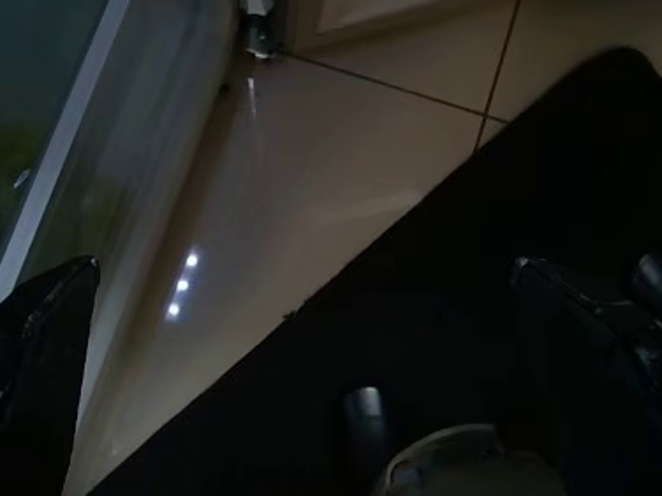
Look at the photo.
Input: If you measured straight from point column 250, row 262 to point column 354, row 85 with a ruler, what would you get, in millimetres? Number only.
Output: 214
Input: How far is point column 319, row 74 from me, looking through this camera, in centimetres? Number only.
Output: 72.7
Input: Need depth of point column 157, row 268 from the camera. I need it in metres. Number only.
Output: 0.683
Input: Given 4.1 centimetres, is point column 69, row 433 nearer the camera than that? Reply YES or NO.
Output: NO
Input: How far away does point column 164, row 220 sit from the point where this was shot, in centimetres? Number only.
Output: 63.4
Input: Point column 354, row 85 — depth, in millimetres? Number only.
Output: 729
